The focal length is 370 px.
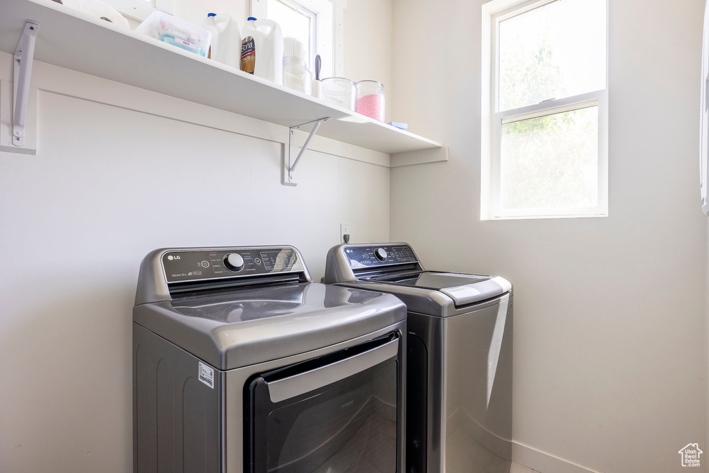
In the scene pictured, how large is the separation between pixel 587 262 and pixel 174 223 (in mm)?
1711

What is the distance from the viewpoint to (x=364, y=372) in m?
1.00

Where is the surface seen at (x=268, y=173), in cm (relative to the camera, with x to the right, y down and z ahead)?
(-38, -28, 163)

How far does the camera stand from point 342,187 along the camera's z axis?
1979 millimetres

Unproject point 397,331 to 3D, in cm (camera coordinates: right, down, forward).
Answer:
(13, 29, 112)

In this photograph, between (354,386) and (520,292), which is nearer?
(354,386)

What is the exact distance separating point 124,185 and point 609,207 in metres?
1.89

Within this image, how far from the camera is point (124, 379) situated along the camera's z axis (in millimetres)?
1200

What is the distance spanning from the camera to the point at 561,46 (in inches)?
71.8

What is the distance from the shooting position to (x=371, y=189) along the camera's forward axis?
7.11ft

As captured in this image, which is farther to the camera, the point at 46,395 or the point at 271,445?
the point at 46,395

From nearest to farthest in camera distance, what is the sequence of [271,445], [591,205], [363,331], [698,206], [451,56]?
[271,445] < [363,331] < [698,206] < [591,205] < [451,56]

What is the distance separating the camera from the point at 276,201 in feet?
5.48

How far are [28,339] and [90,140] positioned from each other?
606 mm

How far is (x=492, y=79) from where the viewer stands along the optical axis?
2.02 m

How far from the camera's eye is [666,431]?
144 centimetres

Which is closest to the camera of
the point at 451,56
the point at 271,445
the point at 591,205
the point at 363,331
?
the point at 271,445

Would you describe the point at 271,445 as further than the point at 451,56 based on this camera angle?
No

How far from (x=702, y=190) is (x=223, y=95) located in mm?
1475

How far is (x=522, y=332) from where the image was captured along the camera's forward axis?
1789 millimetres

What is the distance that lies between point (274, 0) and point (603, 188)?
182 cm

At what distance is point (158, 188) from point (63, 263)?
1.22 feet

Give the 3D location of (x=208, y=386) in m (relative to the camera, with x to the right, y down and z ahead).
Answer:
(-0.30, 0.31, 0.75)
